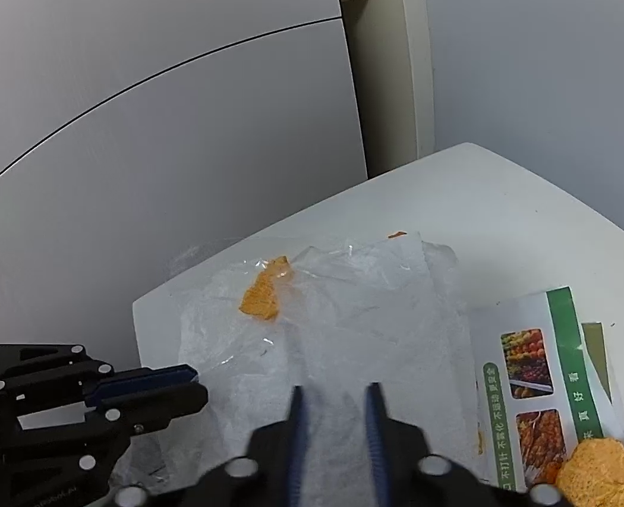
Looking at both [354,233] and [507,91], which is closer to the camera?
[354,233]

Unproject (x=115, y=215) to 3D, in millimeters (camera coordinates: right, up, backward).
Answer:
(-193, 43, -323)

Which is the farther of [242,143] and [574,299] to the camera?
[242,143]

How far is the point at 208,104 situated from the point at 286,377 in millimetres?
274

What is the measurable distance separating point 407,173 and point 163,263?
0.264 metres

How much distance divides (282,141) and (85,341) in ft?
1.043

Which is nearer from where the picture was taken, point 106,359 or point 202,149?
point 202,149

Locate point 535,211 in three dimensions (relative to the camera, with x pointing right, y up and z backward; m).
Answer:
(0.161, 0.036, -0.231)

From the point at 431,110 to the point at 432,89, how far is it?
0.087 ft

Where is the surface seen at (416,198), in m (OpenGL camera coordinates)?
(0.078, 0.042, -0.266)

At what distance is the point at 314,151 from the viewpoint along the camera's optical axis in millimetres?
399

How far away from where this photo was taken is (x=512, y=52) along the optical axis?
0.831 ft

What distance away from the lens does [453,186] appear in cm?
27.0

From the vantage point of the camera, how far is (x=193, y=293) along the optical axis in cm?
22.8

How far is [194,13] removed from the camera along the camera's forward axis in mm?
265

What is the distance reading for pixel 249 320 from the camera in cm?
17.8

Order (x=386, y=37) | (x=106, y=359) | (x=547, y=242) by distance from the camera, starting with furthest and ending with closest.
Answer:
(x=106, y=359)
(x=386, y=37)
(x=547, y=242)

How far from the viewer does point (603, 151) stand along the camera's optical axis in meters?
0.218

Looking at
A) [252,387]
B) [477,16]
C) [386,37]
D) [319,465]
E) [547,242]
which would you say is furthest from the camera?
[386,37]

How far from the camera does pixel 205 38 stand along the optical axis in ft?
0.928

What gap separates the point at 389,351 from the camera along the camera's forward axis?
0.135m

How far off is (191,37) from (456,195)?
0.265 metres

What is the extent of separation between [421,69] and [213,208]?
0.268 metres
